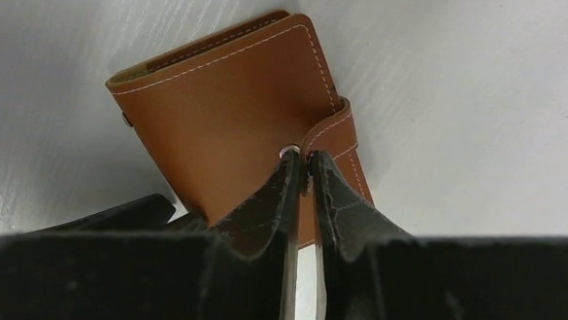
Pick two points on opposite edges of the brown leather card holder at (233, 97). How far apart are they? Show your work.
Physical size: about 7.6 cm
Opposite edges: (161, 170), (342, 97)
Size in the image = sqrt((342 - 161)^2 + (170 - 97)^2) = 195 px
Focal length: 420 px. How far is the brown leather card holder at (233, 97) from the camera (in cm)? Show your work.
Depth = focal length * physical size / size in the image = 420 * 7.6 / 195 = 16.4 cm
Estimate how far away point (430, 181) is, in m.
0.220
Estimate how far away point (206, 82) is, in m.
0.147
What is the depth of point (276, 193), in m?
0.102
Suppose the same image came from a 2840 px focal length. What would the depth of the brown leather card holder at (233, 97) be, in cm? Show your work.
Depth = focal length * physical size / size in the image = 2840 * 7.6 / 195 = 110.7 cm
